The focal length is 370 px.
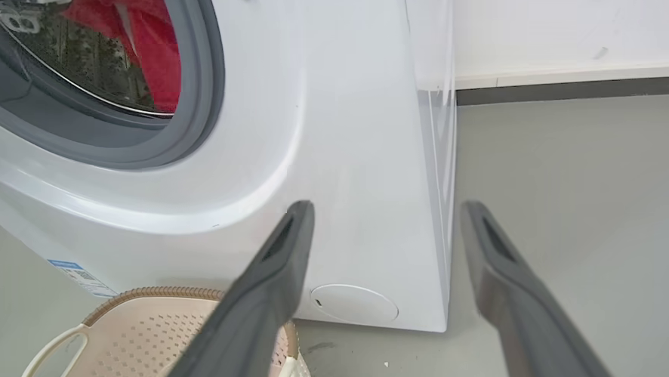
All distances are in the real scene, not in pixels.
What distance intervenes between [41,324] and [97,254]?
1.049ft

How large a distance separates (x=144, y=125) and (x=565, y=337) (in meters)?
0.472

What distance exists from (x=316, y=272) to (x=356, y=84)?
0.818 ft

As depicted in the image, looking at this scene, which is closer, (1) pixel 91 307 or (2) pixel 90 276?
(2) pixel 90 276

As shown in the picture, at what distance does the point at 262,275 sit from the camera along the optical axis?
0.085 meters

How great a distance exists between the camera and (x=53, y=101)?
1.444 feet

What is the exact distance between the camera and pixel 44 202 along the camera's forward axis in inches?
18.53

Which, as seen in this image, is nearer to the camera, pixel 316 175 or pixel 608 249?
pixel 316 175

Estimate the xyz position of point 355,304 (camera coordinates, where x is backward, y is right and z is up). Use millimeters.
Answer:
(-465, 25, -144)

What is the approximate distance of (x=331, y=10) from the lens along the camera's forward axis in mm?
212

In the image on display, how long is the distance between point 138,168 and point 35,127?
11.2 cm

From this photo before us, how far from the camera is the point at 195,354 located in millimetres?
68

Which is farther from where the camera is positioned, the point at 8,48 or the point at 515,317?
the point at 8,48

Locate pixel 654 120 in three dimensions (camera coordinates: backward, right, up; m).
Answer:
(-0.668, 0.642, 0.139)

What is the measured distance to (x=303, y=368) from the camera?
40.3 cm

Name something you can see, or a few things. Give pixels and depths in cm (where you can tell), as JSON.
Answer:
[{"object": "dark skirting", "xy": [618, 84], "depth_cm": 72.1}, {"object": "porthole", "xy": [142, 37]}, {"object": "basket", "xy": [127, 360], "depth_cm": 53.4}]

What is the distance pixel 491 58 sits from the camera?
2.573 ft

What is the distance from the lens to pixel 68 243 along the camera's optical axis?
1.783 feet
